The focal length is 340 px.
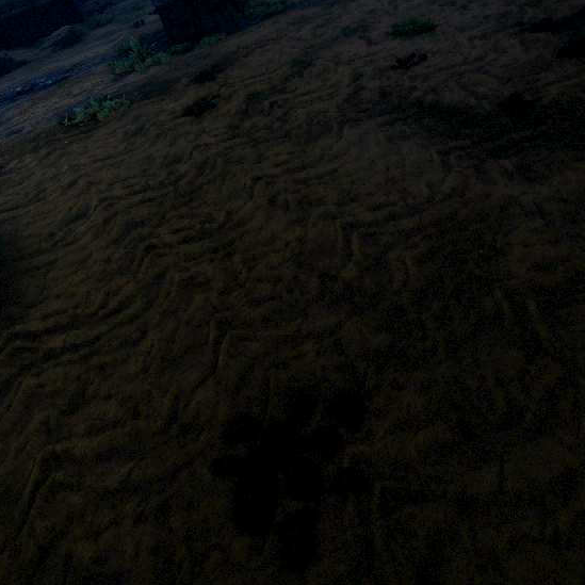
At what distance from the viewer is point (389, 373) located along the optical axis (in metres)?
2.06

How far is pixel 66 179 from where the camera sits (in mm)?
4724

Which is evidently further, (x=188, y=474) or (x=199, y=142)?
(x=199, y=142)

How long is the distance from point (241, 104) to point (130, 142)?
1.80m

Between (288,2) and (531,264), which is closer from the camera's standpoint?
(531,264)

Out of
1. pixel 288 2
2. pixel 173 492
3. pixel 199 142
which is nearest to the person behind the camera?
pixel 173 492

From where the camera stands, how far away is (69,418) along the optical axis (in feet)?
7.79

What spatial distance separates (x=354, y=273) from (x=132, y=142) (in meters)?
4.40

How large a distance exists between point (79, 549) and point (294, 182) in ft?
11.0

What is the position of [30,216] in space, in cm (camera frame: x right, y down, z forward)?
(-335, -97, 428)

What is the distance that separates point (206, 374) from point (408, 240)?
6.22 ft

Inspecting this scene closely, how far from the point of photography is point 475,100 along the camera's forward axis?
3987mm

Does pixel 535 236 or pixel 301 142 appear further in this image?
pixel 301 142

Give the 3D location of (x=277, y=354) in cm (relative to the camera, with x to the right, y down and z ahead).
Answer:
(-11, 43, 240)

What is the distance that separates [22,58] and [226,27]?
7.33 m

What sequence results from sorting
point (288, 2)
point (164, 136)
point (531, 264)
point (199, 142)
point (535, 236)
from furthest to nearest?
1. point (288, 2)
2. point (164, 136)
3. point (199, 142)
4. point (535, 236)
5. point (531, 264)

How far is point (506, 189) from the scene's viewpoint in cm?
283

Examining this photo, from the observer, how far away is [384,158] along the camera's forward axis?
11.9 feet

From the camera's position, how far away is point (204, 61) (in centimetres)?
694

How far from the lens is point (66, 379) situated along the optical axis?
257 centimetres

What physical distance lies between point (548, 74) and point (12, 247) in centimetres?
661

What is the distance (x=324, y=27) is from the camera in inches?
271

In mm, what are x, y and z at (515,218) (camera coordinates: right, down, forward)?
(1689, -561, 2613)
